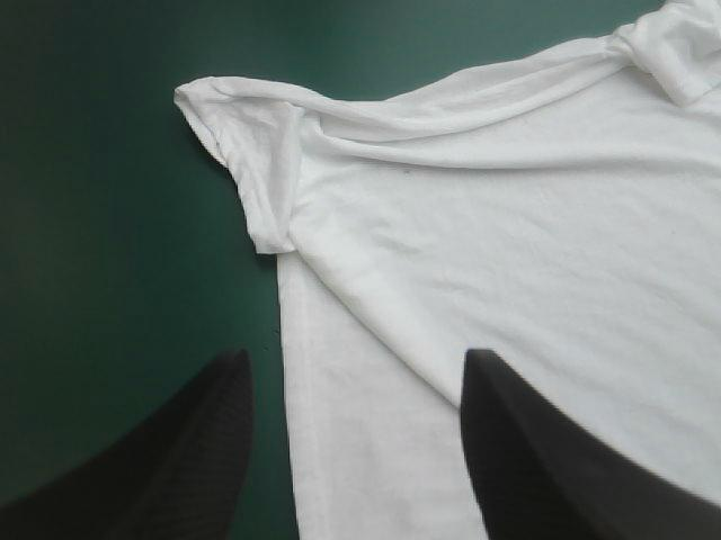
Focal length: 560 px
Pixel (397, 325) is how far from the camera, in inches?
around 15.3 in
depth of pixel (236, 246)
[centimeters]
around 41.3 cm
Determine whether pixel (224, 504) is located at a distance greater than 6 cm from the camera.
yes
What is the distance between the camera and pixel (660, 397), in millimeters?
around 379 mm
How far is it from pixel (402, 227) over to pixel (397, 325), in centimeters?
around 7.6 cm
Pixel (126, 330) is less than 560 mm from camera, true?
yes
